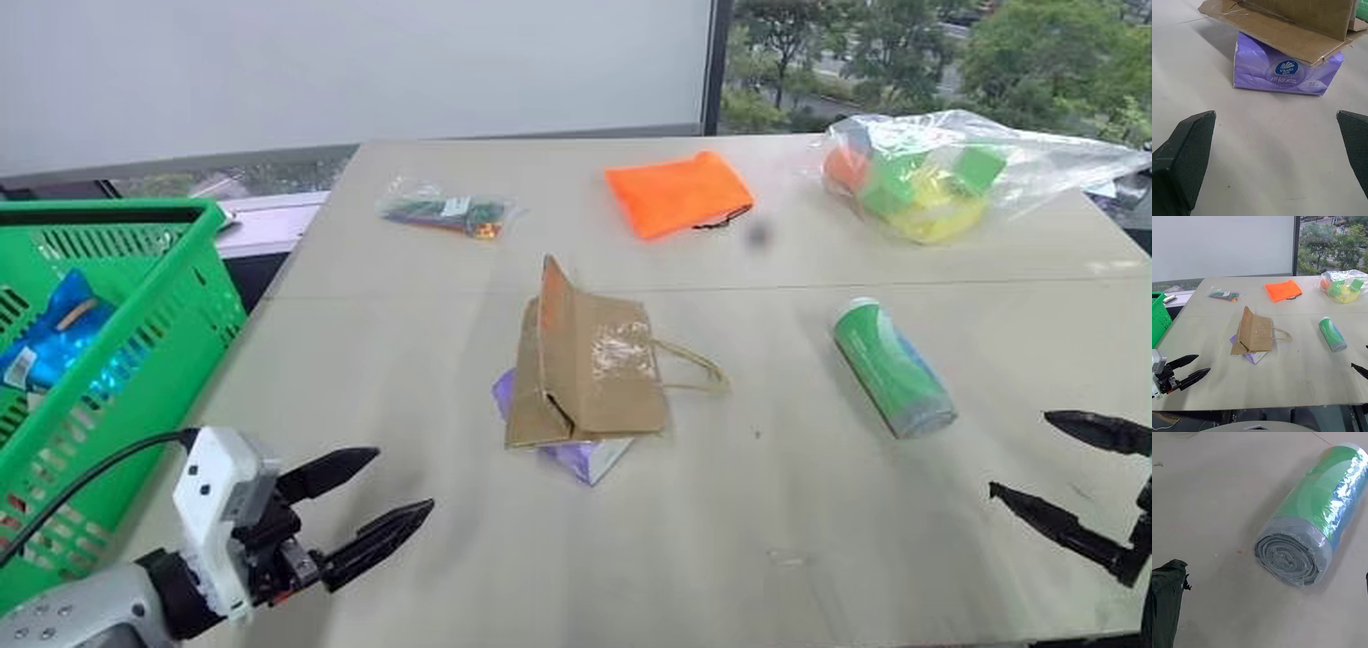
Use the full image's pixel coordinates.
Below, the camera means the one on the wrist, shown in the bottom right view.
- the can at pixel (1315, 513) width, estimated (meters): 0.05
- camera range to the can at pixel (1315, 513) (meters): 0.19
